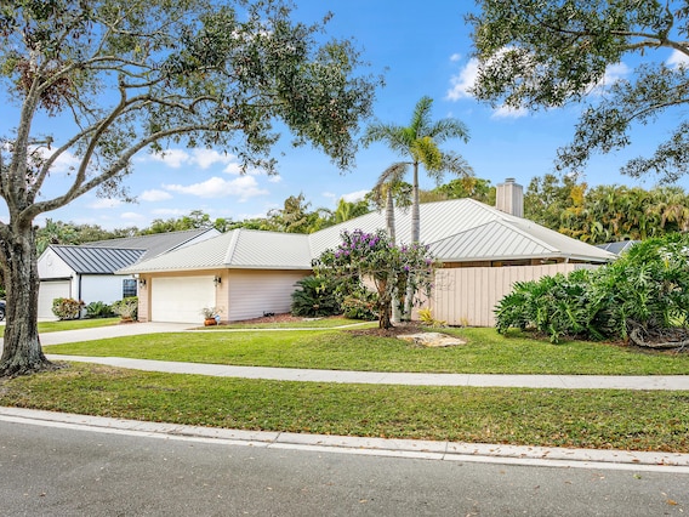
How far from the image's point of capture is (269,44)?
25.0 ft

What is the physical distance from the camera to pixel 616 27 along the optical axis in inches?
270

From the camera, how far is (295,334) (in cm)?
1376

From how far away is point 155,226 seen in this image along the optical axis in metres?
48.0

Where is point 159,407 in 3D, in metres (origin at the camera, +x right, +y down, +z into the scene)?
(-2.61, 2.10, 6.81)

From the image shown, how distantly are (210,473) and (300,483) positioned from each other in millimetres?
909

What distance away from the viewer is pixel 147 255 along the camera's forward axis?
28.6 metres

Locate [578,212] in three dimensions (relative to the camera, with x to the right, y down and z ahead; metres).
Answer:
(19.86, -3.87, 41.54)

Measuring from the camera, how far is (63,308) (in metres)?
23.8

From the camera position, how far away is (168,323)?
20858 mm

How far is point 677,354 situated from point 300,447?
25.7 ft

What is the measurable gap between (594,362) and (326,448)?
5999 mm

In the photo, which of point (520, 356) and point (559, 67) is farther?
point (520, 356)

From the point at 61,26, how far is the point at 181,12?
2.59 meters

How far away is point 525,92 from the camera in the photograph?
8.56 m

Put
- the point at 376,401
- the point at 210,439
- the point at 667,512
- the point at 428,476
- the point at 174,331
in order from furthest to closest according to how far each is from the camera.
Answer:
the point at 174,331
the point at 376,401
the point at 210,439
the point at 428,476
the point at 667,512

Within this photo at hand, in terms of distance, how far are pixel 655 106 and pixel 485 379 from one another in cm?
566

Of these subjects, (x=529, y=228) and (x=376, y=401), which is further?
(x=529, y=228)

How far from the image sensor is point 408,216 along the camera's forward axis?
76.8 feet

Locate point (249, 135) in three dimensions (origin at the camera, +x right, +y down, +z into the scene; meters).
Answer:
(-1.75, -2.27, 8.91)

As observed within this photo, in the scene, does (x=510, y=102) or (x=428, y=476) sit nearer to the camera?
(x=428, y=476)

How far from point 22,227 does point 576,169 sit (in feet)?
34.7

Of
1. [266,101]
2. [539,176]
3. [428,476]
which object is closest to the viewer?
[428,476]
